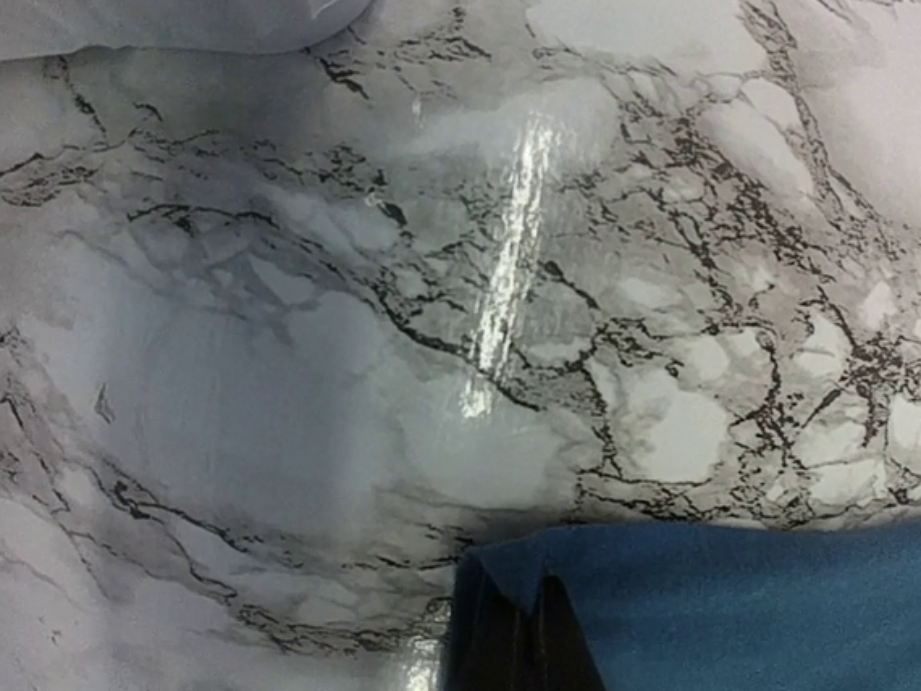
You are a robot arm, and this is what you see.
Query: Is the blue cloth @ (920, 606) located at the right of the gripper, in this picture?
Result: Yep
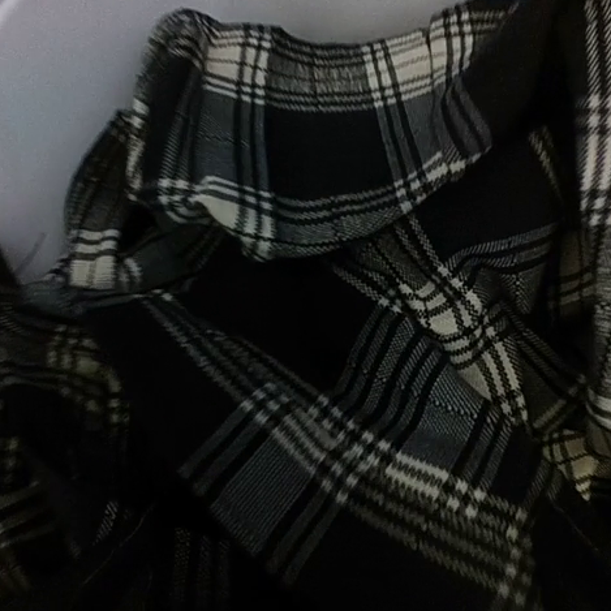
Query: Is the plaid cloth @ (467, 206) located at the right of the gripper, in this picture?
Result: Yep
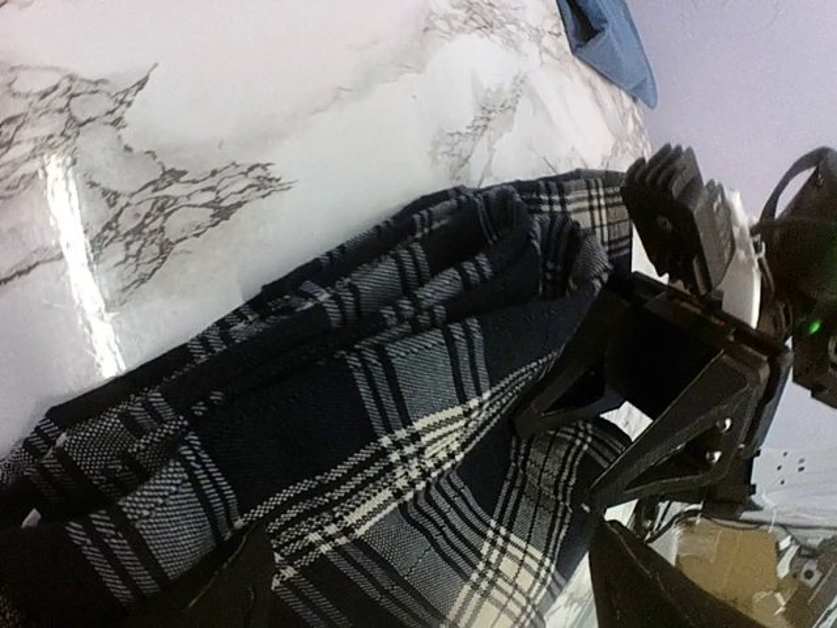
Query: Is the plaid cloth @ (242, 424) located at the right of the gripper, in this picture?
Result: Nope
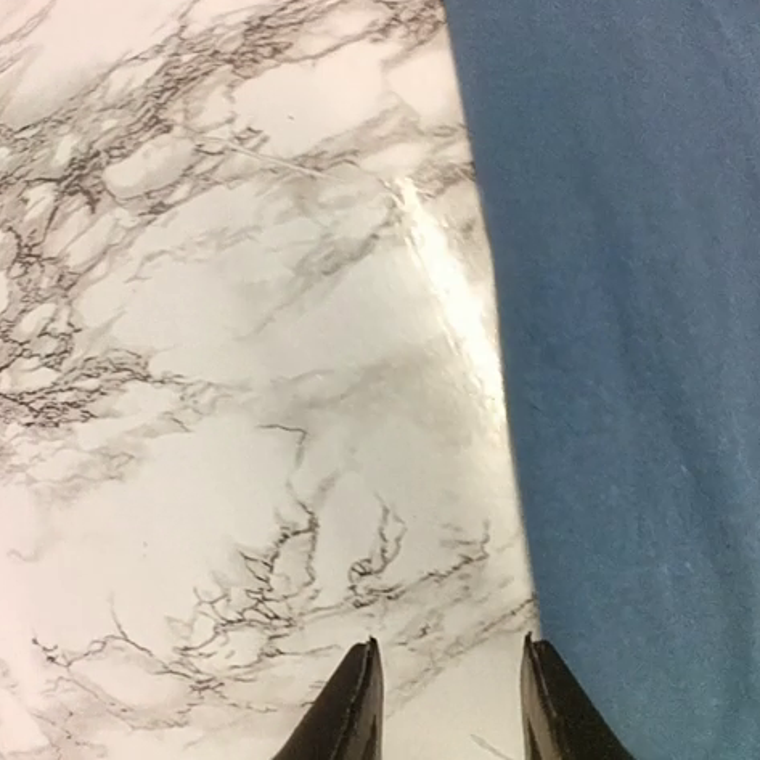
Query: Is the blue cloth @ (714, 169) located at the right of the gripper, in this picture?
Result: Yep
